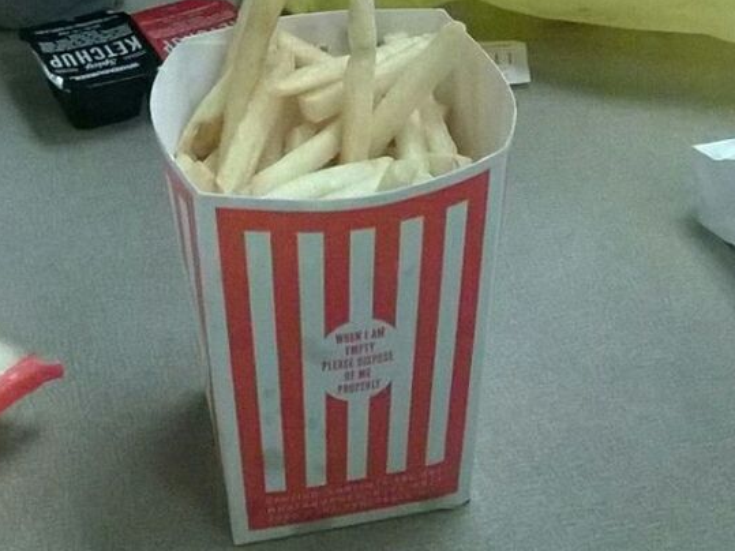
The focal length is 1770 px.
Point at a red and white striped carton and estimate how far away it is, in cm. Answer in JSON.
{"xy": [342, 313], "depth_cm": 42.4}
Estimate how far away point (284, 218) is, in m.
0.402
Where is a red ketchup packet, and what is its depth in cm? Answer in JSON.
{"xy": [183, 21], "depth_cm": 67.3}
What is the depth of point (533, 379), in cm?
51.6
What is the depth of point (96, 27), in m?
0.663
